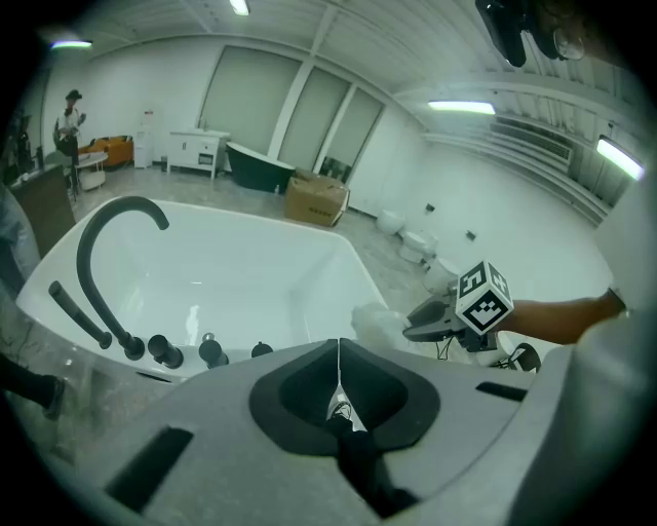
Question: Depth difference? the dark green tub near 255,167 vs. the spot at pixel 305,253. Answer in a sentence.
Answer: Taking the spot at pixel 305,253 as the reference, the dark green tub near 255,167 is farther away by 1.28 meters.

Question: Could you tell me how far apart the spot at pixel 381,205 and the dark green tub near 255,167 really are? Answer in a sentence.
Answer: In the real scene, the spot at pixel 381,205 and the dark green tub near 255,167 are separated by 3.06 meters, point to point.

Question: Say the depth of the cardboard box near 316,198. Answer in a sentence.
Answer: The distance between the lens and the cardboard box near 316,198 is 2.05 meters.

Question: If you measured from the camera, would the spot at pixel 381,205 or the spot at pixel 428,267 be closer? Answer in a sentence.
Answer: Of the spot at pixel 428,267 and the spot at pixel 381,205, the one nearer the lens is the spot at pixel 428,267.

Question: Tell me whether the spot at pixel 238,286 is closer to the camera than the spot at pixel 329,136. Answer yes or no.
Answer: Yes

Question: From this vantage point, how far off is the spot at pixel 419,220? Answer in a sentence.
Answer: The range from the camera to the spot at pixel 419,220 is 3.25 meters.

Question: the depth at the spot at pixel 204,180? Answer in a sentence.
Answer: The spot at pixel 204,180 has a depth from the camera of 2.09 meters.

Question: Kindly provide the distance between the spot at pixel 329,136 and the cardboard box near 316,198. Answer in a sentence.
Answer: distance from the spot at pixel 329,136 to the cardboard box near 316,198 is roughly 1.88 meters

